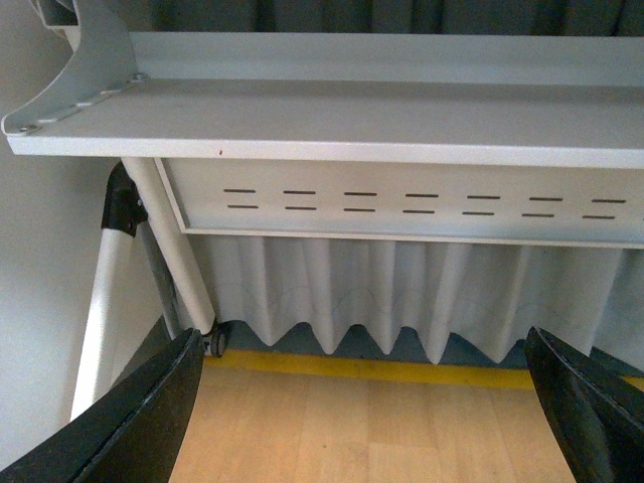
1. The spot at (423, 465) or the spot at (256, 348), which one's closer?
The spot at (423, 465) is closer.
2. The spot at (141, 374) or the spot at (237, 441), which one's closer?
The spot at (141, 374) is closer.
3. The spot at (311, 358) or the spot at (508, 198), which one's closer?
The spot at (508, 198) is closer.
4. What's the range from the camera to the spot at (258, 186)?
It's 57.4 centimeters away.
5. what's the real distance the spot at (508, 198) to the spot at (311, 358)
47.6 centimeters
6. What's the spatial distance between the spot at (258, 186) and the spot at (423, 465)?
Roughly 50.8 centimeters.
